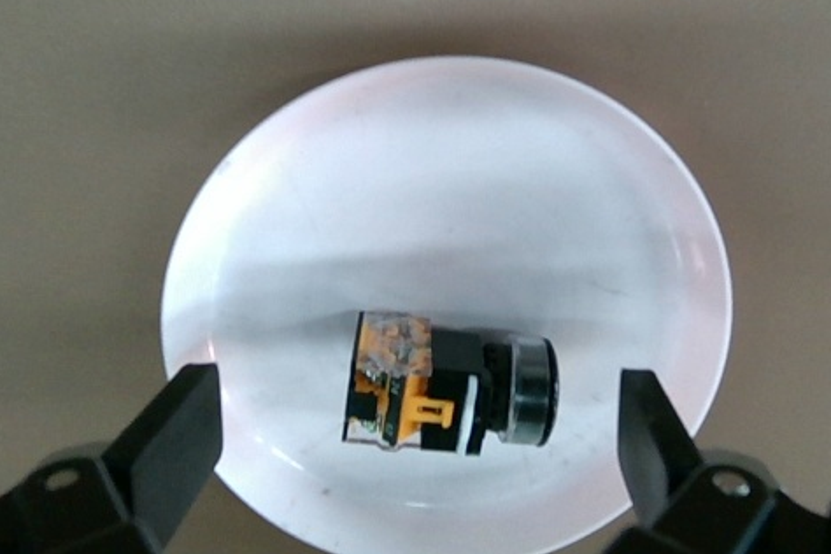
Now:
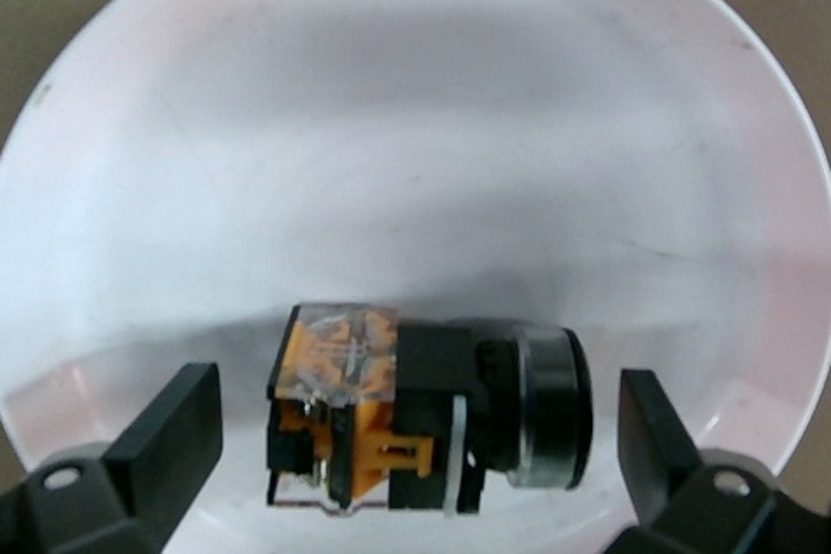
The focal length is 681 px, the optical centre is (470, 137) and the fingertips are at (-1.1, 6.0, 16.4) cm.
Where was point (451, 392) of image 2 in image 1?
[468, 373]
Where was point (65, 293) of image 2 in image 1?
[209, 294]
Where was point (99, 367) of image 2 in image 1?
[223, 344]
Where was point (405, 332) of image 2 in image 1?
[436, 334]
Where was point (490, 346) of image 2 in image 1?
[492, 347]
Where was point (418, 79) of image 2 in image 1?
[455, 166]
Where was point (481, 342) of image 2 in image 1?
[486, 344]
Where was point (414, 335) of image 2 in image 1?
[441, 337]
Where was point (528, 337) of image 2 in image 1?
[519, 343]
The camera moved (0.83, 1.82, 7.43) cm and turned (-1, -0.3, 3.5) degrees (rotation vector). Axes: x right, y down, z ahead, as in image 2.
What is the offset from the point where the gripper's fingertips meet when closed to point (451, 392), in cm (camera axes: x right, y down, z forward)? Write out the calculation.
Same point in image 1: (468, 373)
Lens distortion: small
With the camera's turn undone = (468, 373) rotated by (1, 0.3, -3.5) degrees = (486, 359)
Disparity in x = 486 - 451 = 35 px
Pixels from centre = 486 - 470 = 16 px
Depth = (focal length * move right - pixels from centre * move ahead) / disparity = (681 * 0.83 - 16 * 7.43) / 35 = (565.23 - 118.88) / 35 = 446.35 / 35 = 12.8 cm
Right of the camera = (x - centre x) * depth / focal length = (451 - 470) * 12.8 / 681 = -0.4 cm
Down from the camera = (y - centre y) * depth / focal length = (392 - 137) * 12.8 / 681 = 4.8 cm
Offset = (right, down, depth) - fingertips = (-0.4, 4.8, 12.8) - (-1.1, 6.0, 16.4) = (0.7, -1.2, -3.6) cm
Is that point where the fingertips would close? maybe
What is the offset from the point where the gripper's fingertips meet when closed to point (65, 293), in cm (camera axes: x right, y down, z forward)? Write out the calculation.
Same point in image 1: (209, 294)
Lens distortion: small
With the camera's turn undone = (209, 294) rotated by (1, 0.3, -3.5) degrees = (224, 297)
Disparity in x = 224 - 65 = 159 px
Pixels from centre = 224 - 470 = -246 px
Depth = (focal length * move right - pixels from centre * move ahead) / disparity = (681 * 0.83 - (-246) * 7.43) / 159 = (565.23 - (-1827.78)) / 159 = 2393.01 / 159 = 15.1 cm
Right of the camera = (x - centre x) * depth / focal length = (65 - 470) * 15.1 / 681 = -9.0 cm
Down from the camera = (y - centre y) * depth / focal length = (293 - 137) * 15.1 / 681 = 3.5 cm
Offset = (right, down, depth) - fingertips = (-9.0, 3.5, 15.1) - (-1.1, 6.0, 16.4) = (-7.9, -2.5, -1.3) cm
Is that point where the fingertips would close? no
